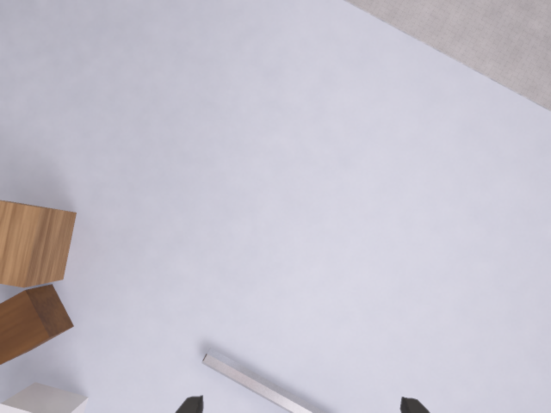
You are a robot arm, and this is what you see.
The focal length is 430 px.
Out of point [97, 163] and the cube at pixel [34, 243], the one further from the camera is point [97, 163].
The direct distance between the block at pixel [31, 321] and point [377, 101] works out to 21.0cm.
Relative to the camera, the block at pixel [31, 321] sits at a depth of 20.4cm.
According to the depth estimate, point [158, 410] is 22.6cm from the camera.
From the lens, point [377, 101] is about 24.0cm away.
